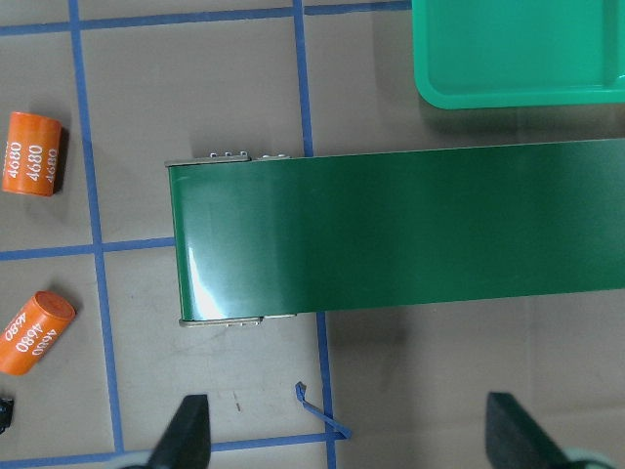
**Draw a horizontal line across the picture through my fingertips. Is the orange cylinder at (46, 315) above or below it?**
Above

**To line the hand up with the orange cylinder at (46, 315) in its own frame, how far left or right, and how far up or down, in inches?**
Left: 11.3 inches, down: 2.1 inches

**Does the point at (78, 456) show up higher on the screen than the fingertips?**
No

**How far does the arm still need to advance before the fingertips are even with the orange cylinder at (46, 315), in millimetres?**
Roughly 295 millimetres

